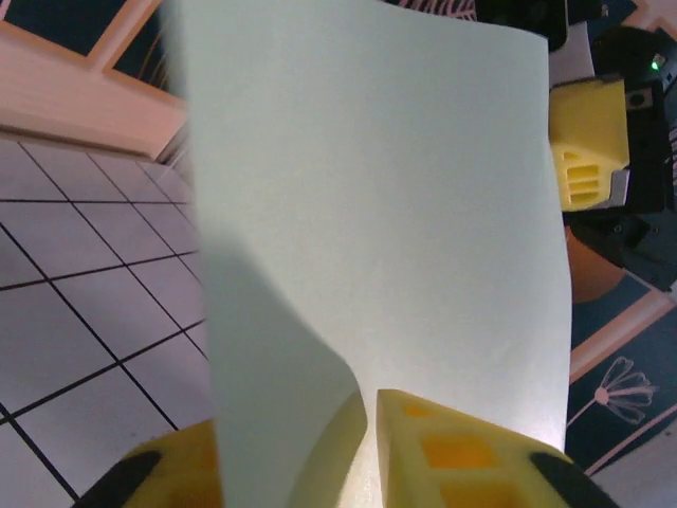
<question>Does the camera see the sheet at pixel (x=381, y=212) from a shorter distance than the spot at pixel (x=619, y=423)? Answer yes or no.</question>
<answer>Yes</answer>
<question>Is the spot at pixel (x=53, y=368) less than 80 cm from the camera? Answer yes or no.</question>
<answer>Yes</answer>
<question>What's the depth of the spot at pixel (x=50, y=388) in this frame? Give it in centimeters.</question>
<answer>Around 30.5 cm</answer>
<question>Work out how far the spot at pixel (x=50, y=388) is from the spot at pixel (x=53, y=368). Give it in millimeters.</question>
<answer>Around 18 mm</answer>
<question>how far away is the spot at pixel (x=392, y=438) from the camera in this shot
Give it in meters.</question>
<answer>Around 0.069 m</answer>
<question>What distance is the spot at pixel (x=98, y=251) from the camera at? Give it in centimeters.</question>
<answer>Around 45.5 cm</answer>
